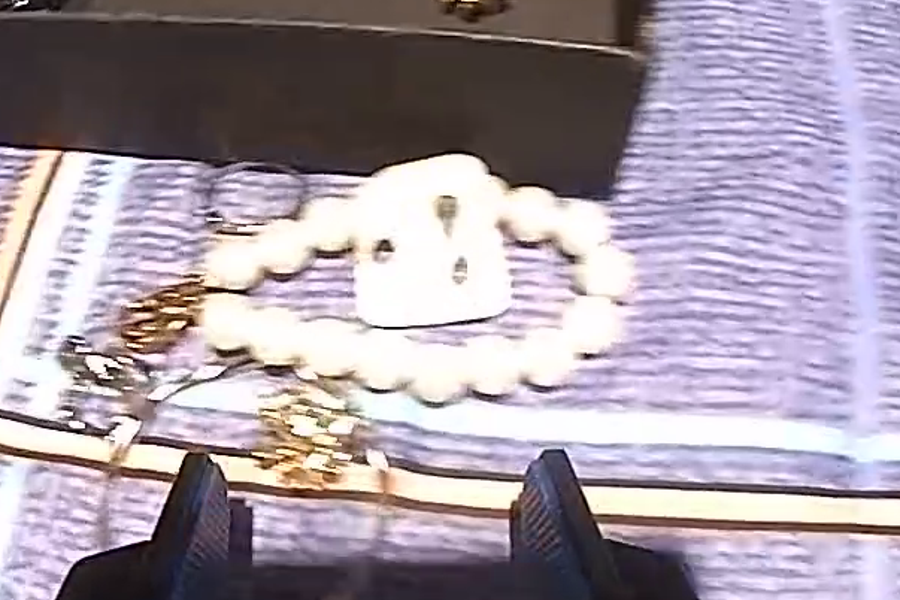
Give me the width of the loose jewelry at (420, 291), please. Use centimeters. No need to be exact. 3 centimeters
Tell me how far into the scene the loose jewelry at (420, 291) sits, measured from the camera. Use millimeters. 160 millimeters
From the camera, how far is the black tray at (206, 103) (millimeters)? 164 millimeters
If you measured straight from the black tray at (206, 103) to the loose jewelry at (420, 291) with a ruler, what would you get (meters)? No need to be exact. 0.05 meters
